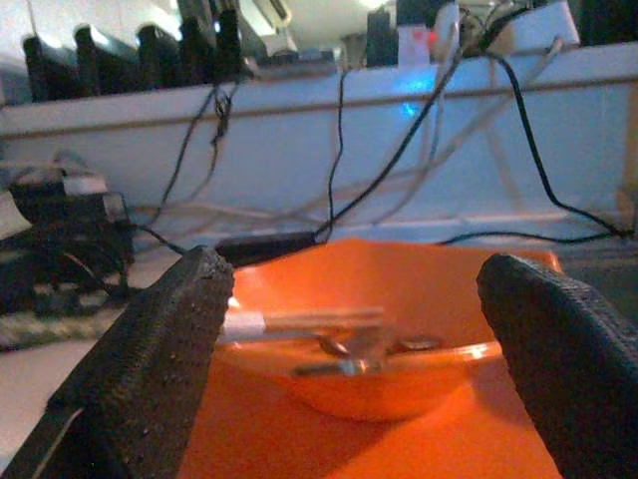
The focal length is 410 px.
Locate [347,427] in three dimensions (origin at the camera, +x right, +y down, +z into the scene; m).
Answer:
(0.012, 0.087, 0.186)

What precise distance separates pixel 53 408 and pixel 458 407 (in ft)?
0.609

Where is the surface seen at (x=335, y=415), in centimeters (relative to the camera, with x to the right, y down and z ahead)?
(0.7, 8.4, 19.2)

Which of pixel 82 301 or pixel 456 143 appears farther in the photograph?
pixel 456 143

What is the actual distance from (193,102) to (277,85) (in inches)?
4.56

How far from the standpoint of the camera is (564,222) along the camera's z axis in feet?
1.652

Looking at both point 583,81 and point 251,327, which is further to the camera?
point 583,81

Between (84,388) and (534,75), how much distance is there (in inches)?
21.05

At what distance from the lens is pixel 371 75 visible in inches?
19.40

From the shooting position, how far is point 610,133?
0.482 meters

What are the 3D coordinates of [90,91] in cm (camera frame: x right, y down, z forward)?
(-33.9, -22.1, 58.3)

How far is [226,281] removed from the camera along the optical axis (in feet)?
0.325

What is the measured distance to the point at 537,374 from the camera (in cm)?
7.7

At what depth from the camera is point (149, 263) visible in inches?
21.78

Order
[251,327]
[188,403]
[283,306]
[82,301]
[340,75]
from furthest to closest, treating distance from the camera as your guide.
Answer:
[340,75], [82,301], [283,306], [251,327], [188,403]

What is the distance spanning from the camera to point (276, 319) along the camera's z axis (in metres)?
0.210

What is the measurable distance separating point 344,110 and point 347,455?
1.405 ft

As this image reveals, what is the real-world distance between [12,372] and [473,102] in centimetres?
53.0

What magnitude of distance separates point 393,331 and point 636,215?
0.368 meters

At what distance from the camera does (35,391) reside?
0.851 feet

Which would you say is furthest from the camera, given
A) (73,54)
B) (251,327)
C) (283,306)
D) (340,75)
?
(73,54)

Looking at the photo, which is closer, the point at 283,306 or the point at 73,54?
the point at 283,306

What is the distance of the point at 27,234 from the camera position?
46.6cm
